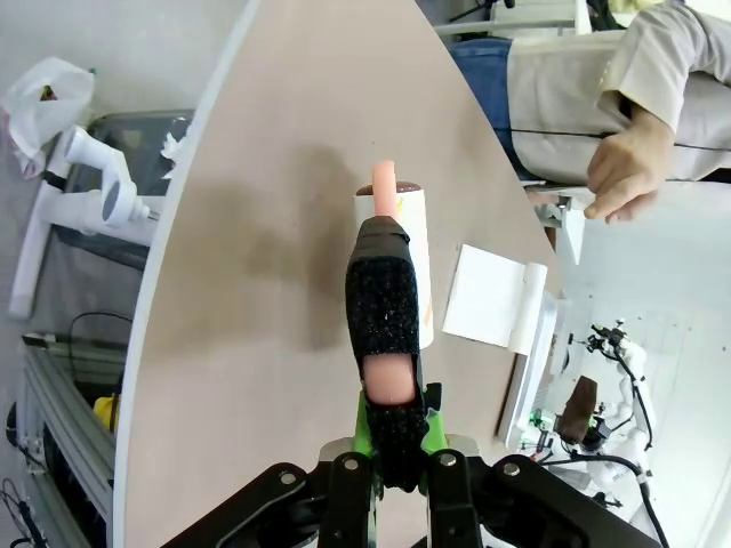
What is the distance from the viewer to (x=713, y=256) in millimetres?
3073

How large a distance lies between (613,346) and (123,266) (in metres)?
2.207

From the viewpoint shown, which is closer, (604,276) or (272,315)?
(272,315)

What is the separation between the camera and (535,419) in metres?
2.303

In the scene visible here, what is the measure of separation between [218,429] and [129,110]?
95.1cm

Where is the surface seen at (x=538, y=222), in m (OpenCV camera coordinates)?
(0.356, -0.119, 0.797)

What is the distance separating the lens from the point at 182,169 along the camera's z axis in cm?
18.1

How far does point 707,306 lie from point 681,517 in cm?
208.5

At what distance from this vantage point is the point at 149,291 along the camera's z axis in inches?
6.99

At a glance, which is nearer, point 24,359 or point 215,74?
point 215,74

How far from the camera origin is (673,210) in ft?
10.597

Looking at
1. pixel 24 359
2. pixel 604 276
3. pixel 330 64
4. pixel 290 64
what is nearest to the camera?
pixel 290 64

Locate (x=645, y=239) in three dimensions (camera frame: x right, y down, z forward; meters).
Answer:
(2.848, -0.416, 3.529)

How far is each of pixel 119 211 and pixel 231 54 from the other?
0.181 m

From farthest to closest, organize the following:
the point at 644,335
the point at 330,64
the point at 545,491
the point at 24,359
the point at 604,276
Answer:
1. the point at 604,276
2. the point at 644,335
3. the point at 24,359
4. the point at 330,64
5. the point at 545,491

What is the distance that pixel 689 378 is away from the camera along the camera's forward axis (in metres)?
3.000

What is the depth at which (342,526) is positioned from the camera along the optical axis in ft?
0.257

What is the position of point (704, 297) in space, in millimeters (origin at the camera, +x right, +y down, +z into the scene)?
(3292, 168, 3069)

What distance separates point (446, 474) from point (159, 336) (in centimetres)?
14.9

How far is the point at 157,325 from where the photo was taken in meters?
0.180

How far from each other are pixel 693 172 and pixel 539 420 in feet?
6.812

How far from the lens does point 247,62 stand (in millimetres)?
193

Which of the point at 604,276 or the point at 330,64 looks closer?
the point at 330,64
